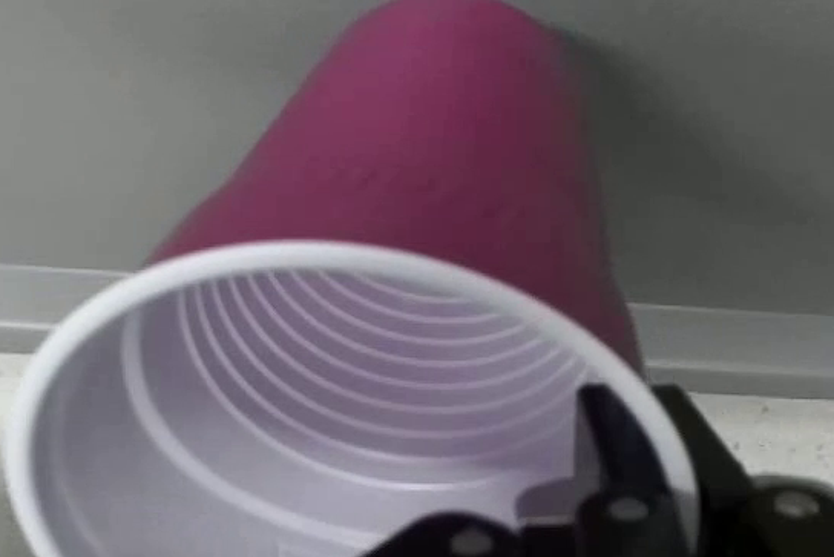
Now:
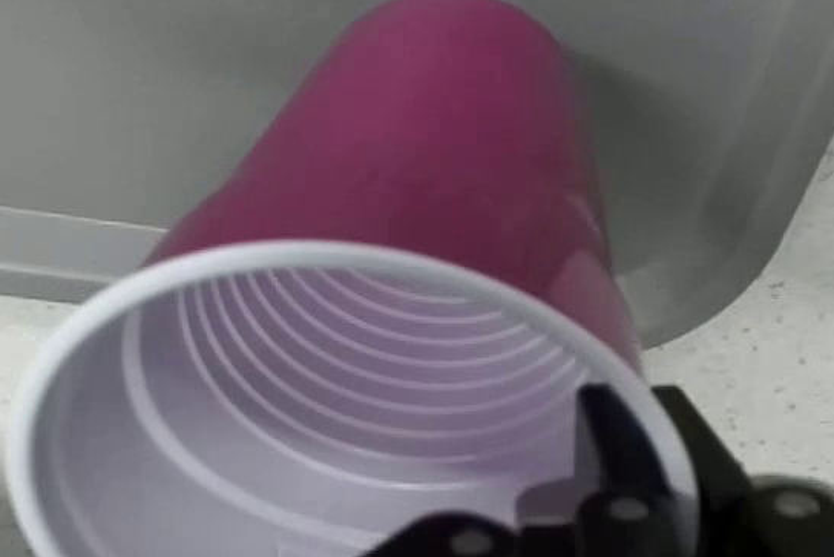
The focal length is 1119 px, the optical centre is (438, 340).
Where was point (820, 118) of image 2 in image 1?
out of view
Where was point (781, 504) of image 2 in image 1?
on the gripper
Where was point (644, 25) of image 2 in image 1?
out of view
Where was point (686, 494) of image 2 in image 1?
on the gripper
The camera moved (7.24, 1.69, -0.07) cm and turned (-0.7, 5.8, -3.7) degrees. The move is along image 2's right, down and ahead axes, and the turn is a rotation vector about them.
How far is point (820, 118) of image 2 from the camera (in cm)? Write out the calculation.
In image 1: out of view, so can't triangulate
Estimated depth ~ 29.5 cm
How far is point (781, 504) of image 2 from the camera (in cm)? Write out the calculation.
In image 1: it moves with the camera, so can't triangulate
Estimated depth ~ 12.7 cm
